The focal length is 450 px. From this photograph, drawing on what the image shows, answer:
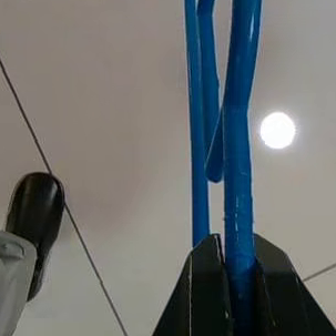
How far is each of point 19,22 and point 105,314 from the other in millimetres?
459

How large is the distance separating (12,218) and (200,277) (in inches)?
23.53

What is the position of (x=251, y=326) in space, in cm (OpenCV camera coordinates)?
(1.5, 2.8, 7.7)

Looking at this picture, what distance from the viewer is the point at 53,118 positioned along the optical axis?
2.204 feet

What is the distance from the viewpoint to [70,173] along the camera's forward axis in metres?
0.680

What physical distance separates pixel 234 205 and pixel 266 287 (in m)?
0.017

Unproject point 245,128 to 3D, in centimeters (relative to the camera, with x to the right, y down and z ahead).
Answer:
(1.6, -0.8, 9.1)

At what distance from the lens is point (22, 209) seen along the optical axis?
24.86 inches

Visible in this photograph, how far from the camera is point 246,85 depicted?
0.301ft

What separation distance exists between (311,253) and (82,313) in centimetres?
39.4

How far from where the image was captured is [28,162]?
673 millimetres

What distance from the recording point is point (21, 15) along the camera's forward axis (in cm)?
66.6

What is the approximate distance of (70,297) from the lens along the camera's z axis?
0.689 metres

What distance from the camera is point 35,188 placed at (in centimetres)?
64.2

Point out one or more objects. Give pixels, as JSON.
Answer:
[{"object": "thin blue plastic hanger", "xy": [239, 95]}]
